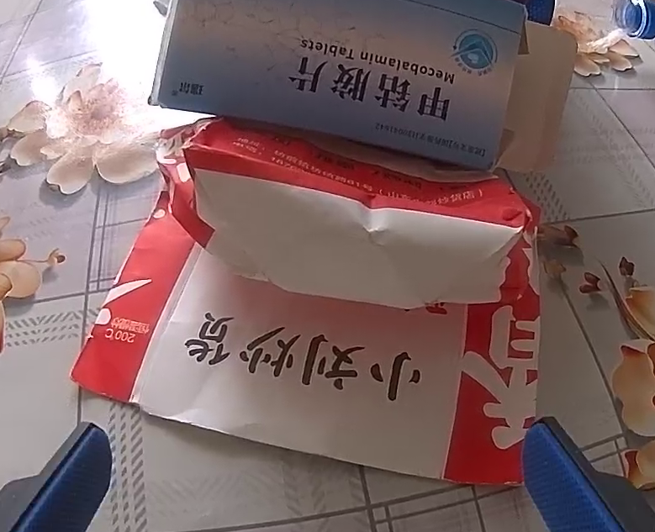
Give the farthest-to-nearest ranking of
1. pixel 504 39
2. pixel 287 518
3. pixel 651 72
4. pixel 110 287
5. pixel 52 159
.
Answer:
pixel 651 72 > pixel 52 159 > pixel 110 287 > pixel 504 39 > pixel 287 518

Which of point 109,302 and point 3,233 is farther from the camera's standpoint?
point 3,233

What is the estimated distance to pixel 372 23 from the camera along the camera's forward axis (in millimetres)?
175

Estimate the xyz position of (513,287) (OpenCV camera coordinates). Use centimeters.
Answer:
(7.2, 0.8, 19.2)

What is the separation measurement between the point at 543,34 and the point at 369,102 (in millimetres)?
84

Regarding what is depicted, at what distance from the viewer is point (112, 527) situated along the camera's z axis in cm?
14.5

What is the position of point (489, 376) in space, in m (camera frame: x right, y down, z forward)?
(0.058, 0.039, 0.177)

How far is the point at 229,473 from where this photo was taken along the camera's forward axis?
158 millimetres

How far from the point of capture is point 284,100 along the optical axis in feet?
0.593

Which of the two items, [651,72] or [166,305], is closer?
[166,305]

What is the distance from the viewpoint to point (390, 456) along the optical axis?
160 mm

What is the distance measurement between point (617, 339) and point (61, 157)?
28.2 cm

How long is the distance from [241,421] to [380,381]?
0.161ft

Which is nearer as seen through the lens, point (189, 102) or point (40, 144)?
point (189, 102)

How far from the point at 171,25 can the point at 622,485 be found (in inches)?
7.74

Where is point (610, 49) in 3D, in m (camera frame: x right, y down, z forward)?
(0.210, -0.163, 0.319)

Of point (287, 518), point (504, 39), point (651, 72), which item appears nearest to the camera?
point (287, 518)

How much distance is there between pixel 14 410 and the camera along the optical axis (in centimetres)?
16.8

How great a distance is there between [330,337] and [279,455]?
46 mm

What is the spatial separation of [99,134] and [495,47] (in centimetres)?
20.3

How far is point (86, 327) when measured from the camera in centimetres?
18.9

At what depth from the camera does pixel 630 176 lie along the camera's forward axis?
24.2 cm

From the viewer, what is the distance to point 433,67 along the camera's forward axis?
18.0 centimetres
